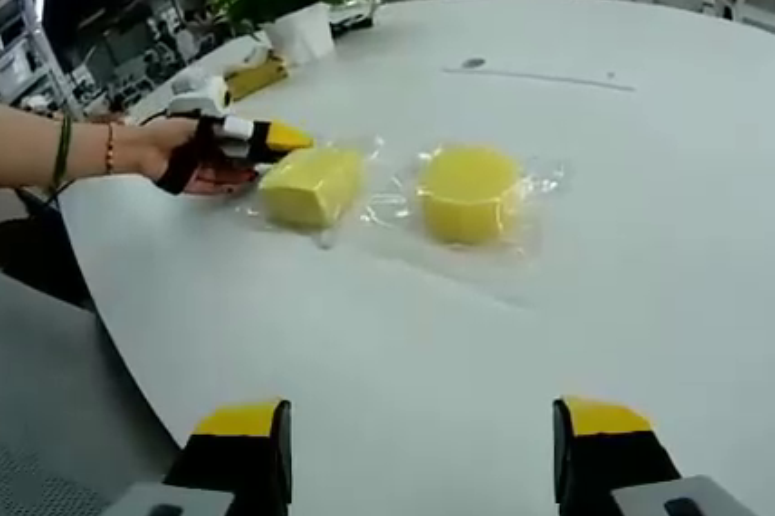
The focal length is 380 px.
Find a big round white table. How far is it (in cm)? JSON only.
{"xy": [708, 261], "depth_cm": 22.1}
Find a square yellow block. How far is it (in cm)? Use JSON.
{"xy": [308, 187], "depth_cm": 32.4}
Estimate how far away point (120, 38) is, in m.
3.745
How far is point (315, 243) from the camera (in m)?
0.330
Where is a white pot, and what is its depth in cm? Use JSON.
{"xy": [305, 37], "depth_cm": 73.6}
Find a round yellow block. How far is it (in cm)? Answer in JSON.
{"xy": [468, 194], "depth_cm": 27.5}
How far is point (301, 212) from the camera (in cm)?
34.2
